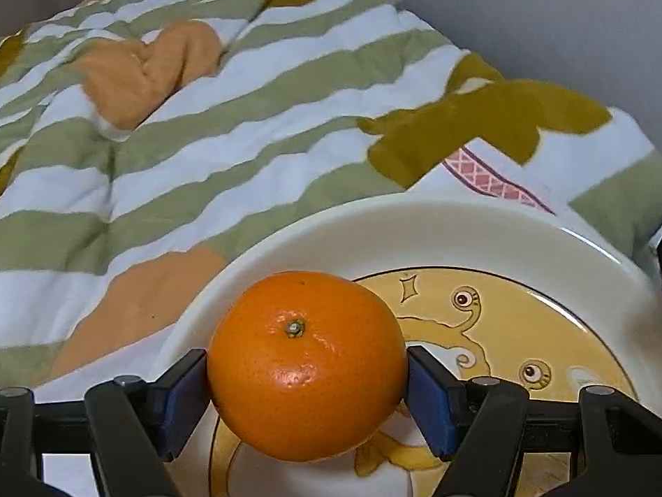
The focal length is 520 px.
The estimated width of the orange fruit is 2.1 in.
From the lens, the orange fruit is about 5.0 in away.
